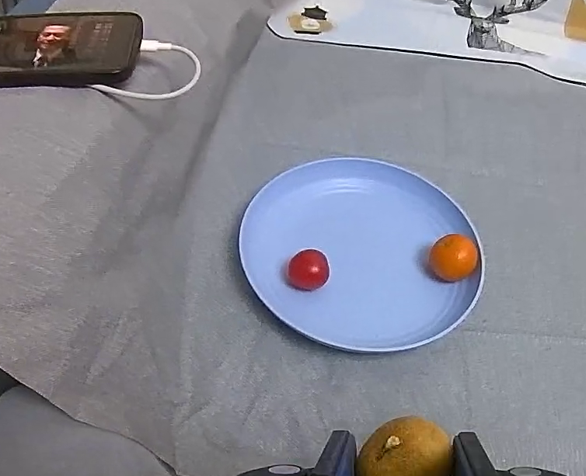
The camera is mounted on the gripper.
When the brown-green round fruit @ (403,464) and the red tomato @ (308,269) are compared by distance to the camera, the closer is the brown-green round fruit.
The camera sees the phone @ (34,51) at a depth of 0.355 meters.
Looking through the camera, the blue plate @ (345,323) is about 0.422 meters away.
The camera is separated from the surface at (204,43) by 0.470 meters.
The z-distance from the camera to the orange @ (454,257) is 0.437 meters.
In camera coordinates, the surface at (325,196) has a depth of 0.498 meters.
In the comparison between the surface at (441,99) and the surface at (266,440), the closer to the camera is the surface at (266,440).
